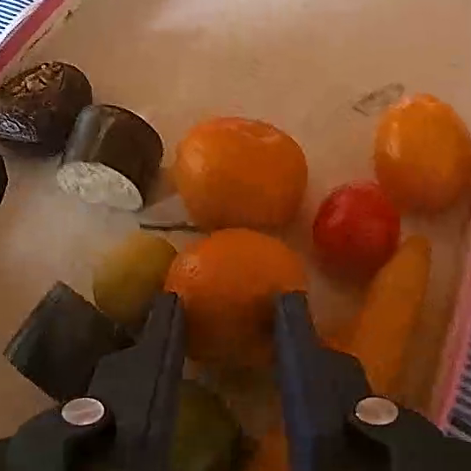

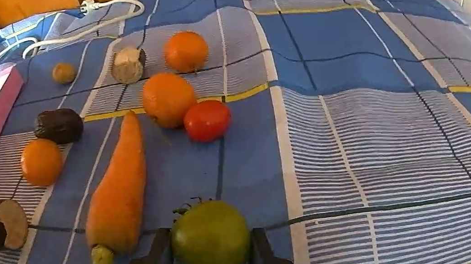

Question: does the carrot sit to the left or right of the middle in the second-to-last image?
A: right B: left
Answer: A

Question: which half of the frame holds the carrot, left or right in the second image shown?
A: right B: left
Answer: B

